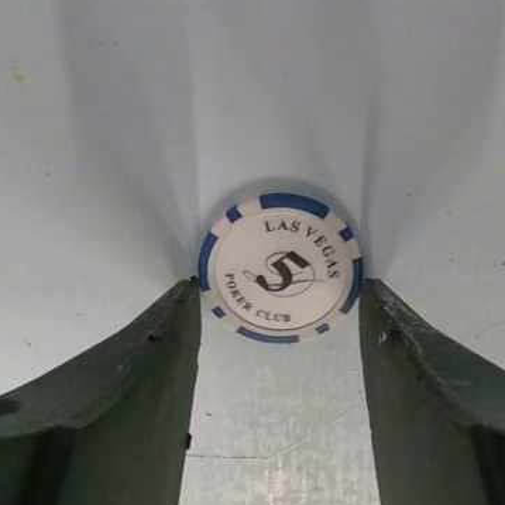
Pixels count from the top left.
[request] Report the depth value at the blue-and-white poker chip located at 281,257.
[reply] 14.5 cm
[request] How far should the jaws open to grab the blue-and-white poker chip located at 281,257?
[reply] 4.0 cm
